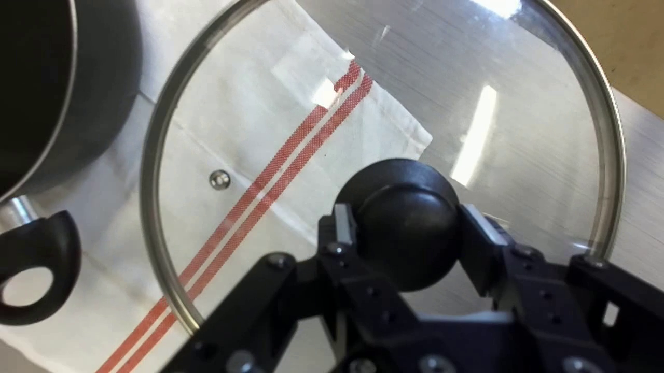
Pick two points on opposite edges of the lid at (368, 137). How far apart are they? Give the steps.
True size ≈ 24.0 cm
Endpoints: (142, 179), (611, 94)
Size in the image = sqrt((611 - 142)^2 + (179 - 94)^2) = 477 px
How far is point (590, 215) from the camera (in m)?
0.325
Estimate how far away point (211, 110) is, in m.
0.310
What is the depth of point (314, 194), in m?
0.325
